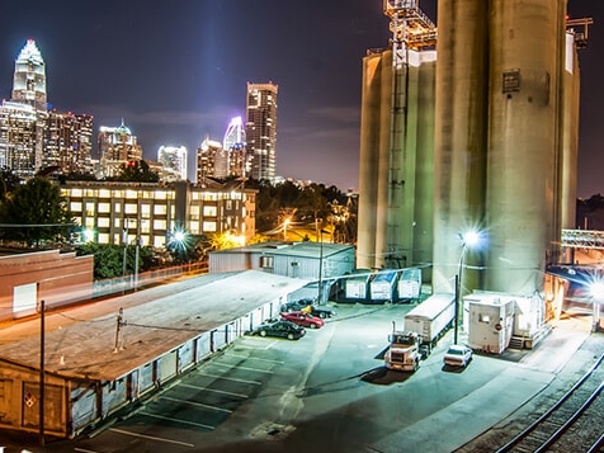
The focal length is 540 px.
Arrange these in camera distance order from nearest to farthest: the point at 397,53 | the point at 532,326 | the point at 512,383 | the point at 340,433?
the point at 340,433 < the point at 512,383 < the point at 532,326 < the point at 397,53

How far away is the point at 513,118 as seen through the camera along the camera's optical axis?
39.3m

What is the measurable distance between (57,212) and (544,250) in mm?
56481

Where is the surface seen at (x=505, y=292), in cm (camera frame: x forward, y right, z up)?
(3924, 1497, -480)

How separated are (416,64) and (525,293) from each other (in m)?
27.5

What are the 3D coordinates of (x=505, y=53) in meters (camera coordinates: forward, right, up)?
(39.71, 15.59, 13.19)

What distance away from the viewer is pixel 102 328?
2617cm

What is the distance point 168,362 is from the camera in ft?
81.6

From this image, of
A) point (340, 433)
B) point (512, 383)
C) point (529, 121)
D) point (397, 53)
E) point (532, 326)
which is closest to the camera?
point (340, 433)

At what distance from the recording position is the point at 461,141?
43078 mm

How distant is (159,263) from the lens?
65.0m

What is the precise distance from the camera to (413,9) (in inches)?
2061

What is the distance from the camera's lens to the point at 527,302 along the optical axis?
103 feet

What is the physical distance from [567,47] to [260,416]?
49305 mm

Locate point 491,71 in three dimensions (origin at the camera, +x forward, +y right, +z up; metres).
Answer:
(41.33, 15.06, 12.28)

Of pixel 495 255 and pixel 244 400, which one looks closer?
pixel 244 400

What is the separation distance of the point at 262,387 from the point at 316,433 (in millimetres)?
5265

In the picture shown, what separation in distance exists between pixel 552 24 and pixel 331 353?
30.4 metres

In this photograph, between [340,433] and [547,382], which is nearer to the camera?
[340,433]

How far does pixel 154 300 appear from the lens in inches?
1301

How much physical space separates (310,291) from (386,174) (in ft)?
53.9

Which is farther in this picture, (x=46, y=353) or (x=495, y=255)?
(x=495, y=255)

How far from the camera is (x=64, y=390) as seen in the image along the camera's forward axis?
63.5 feet
